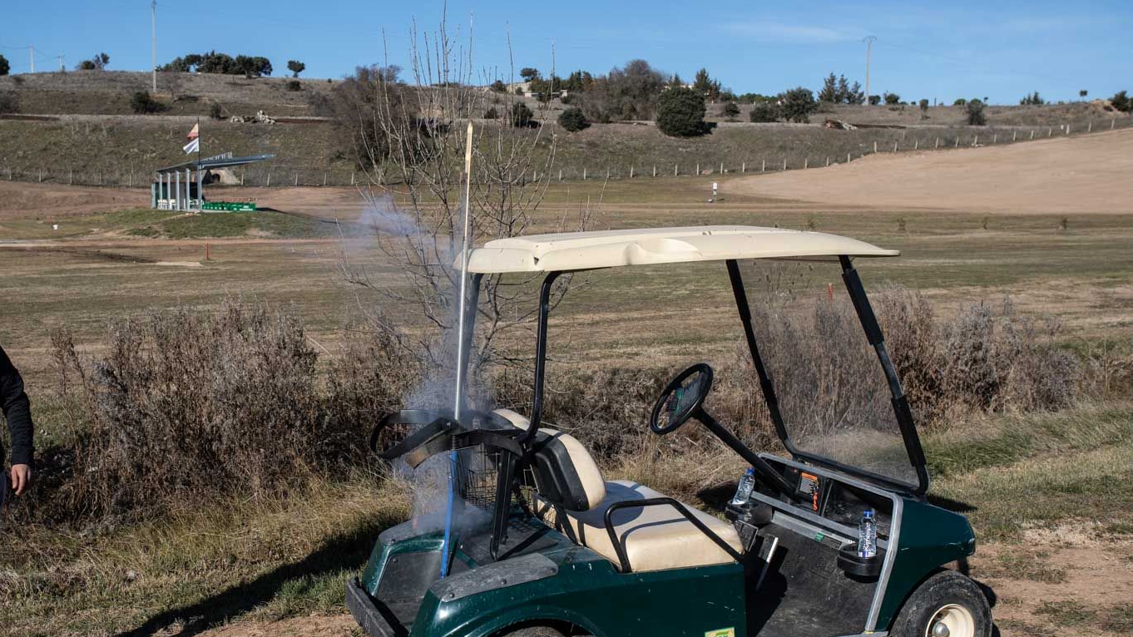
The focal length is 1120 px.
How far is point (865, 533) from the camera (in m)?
4.562
